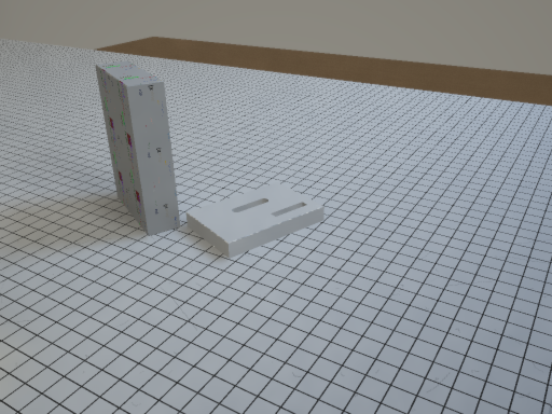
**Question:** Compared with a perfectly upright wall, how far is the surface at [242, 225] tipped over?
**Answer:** 90 deg

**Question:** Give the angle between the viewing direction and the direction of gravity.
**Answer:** 63 deg

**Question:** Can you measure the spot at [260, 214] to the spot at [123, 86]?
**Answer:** 16.3 centimeters

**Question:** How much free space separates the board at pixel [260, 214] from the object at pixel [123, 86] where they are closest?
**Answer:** 0.7 centimeters

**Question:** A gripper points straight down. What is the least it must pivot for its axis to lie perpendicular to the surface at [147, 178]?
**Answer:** 90 deg

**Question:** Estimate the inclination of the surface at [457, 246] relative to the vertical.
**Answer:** 90 deg

